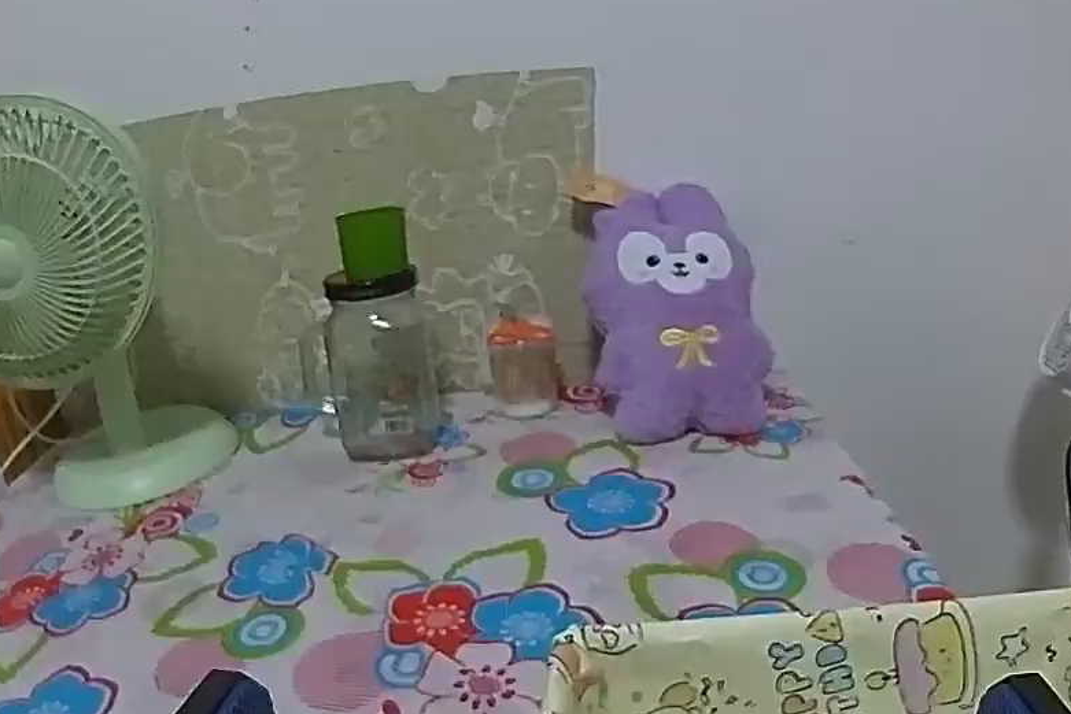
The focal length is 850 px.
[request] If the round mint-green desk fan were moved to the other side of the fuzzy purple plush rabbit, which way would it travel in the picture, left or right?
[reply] right
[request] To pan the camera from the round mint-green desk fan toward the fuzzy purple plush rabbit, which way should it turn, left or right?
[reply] right
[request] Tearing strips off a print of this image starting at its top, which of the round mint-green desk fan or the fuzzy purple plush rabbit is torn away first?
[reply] the round mint-green desk fan
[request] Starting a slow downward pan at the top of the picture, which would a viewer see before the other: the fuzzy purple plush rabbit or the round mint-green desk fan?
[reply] the round mint-green desk fan
